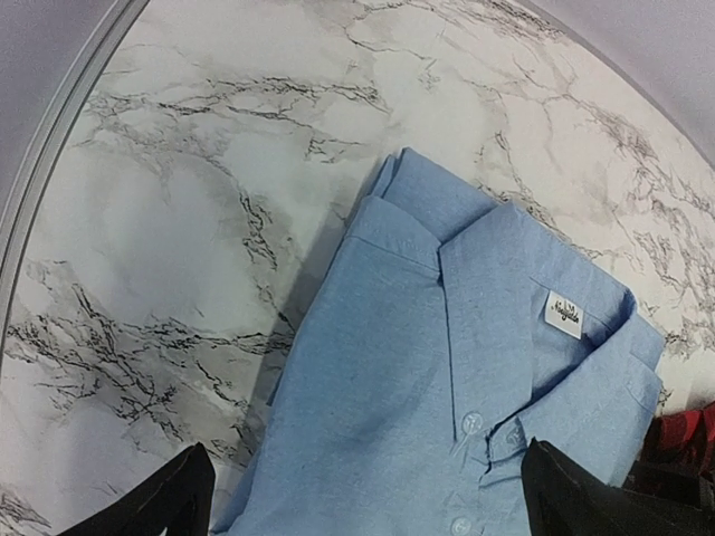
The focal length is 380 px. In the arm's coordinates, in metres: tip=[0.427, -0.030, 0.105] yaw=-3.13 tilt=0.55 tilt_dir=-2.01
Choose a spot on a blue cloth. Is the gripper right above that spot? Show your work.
Blue cloth: pixel (428, 367)
Spot straight below the gripper: (327, 404)
Error right in the image ~ 0.047 m
Error up in the image ~ 0.013 m
Image right, in the arm's axes = (cos(yaw), sin(yaw)) = (cos(-3.13), sin(-3.13)) = (-1.000, -0.012)
Image up, in the arm's axes = (-sin(yaw), cos(yaw)) = (0.012, -1.000)
Move = error right * image right + error up * image up = 0.047 * (-1.000, -0.012) + 0.013 * (0.012, -1.000) = (-0.047, -0.014) m
Goal = tip + move = (0.427, -0.030) + (-0.047, -0.014) = (0.380, -0.044) m
Length of the move = sqrt((-0.047)**2 + (-0.014)**2) = 0.049 m
Lined up (within 0.02 m)? 0.049 >= 0.02, so no
